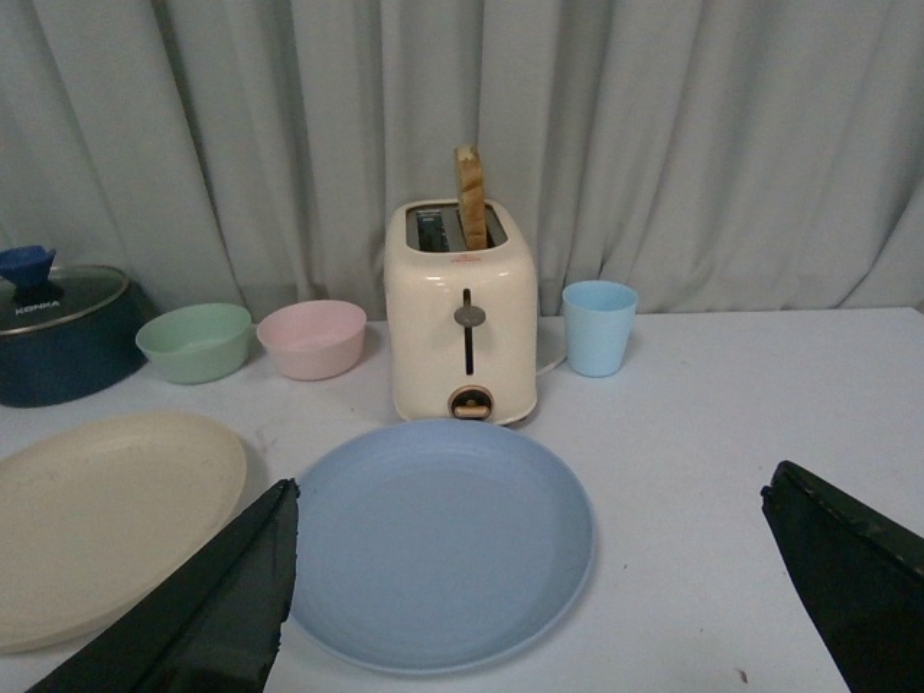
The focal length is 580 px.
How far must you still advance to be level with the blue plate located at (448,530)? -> Approx. 23 centimetres.
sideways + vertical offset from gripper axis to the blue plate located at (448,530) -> You'd move 2 centimetres left and 26 centimetres down.
